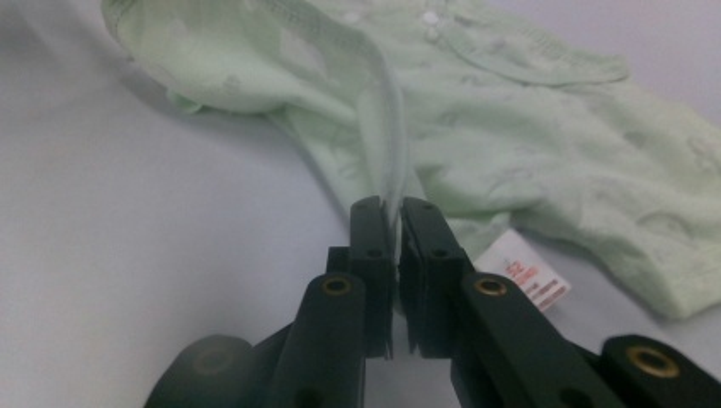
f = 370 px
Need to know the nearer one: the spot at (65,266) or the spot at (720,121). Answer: the spot at (65,266)
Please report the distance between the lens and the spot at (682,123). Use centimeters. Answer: 16.6 centimeters
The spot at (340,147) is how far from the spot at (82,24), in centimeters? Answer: 19.2 centimeters
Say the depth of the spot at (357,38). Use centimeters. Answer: 16.7 centimeters
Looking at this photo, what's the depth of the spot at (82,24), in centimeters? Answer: 22.0 centimeters
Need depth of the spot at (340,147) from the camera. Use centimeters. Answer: 15.2 centimeters
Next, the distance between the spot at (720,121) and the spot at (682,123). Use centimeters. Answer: 2.5 centimeters
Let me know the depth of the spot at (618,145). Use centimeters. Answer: 16.3 centimeters
